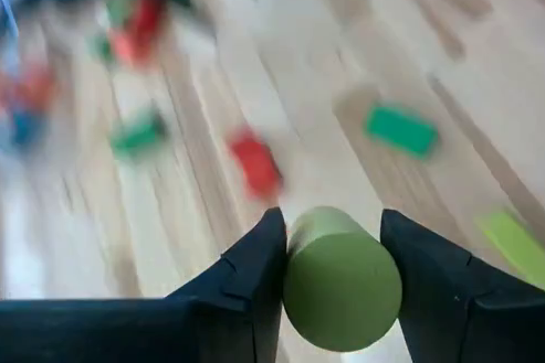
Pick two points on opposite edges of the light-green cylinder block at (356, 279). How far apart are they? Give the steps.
Real span ≈ 2.7 cm
Edge pixels: (283, 279), (400, 279)
Apparent span = 400 - 283 = 117 px
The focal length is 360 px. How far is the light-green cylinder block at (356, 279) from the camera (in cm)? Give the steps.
Depth = focal length · real span / apparent span = 360 · 2.7 / 117 = 8.3 cm
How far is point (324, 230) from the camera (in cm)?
8.7
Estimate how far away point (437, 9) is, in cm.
34.9
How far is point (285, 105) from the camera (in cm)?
37.6
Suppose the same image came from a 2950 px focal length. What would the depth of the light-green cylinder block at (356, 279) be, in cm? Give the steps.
Depth = focal length · real span / apparent span = 2950 · 2.7 / 117 = 68.1 cm
